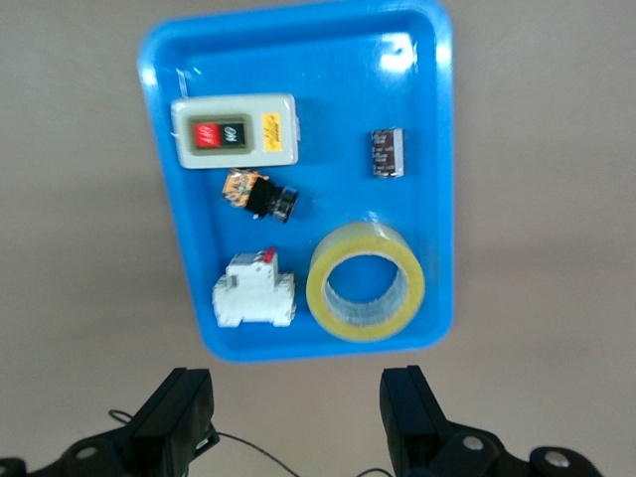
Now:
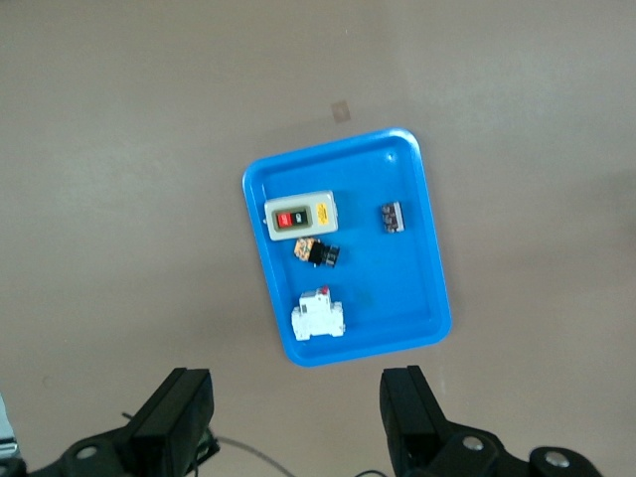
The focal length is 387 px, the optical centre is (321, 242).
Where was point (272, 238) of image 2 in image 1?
[186, 163]
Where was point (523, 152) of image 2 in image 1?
[614, 70]
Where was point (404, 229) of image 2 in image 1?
[404, 174]
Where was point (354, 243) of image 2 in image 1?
[321, 188]
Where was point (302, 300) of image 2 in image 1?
[232, 268]
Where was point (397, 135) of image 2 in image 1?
[418, 10]
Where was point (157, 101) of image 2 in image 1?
out of view
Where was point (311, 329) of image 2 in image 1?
[243, 312]
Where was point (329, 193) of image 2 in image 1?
[288, 99]
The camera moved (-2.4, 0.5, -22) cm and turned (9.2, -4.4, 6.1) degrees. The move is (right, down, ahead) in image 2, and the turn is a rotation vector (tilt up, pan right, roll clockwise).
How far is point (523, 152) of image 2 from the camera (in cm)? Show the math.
Match in image 1: (614, 70)
Lens distortion: small
Without the rotation = (614, 70) rotated by (-9.2, 4.4, -6.1) degrees = (625, 101)
Disparity in x = 625 - 523 = 102 px
Pixels from centre = 625 - 321 = 304 px
Depth = (focal length · move right - pixels from centre · move ahead) / disparity = (387 · (-2.4) - 304 · (-22)) / 102 = (-928.8 - (-6688)) / 102 = 5759.2 / 102 = 56.5 cm
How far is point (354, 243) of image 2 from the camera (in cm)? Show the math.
Match in image 1: (321, 188)
Lens distortion: small
Without the rotation = (321, 188) rotated by (-9.2, 4.4, -6.1) degrees = (348, 249)
Disparity in x = 348 - 354 = -6 px, too small to triangulate
Depth ≈ 60.7 cm
